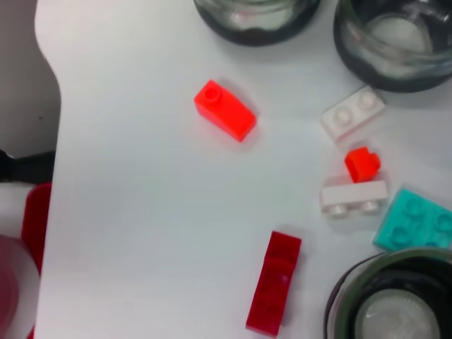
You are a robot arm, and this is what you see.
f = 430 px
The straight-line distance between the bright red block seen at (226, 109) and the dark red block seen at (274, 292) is 4.0 in.
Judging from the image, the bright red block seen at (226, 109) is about 1.4 in long.
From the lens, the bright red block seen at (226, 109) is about 9.5 in away.
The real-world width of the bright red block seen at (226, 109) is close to 0.8 in.
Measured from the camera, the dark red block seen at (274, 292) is 8.5 in away.
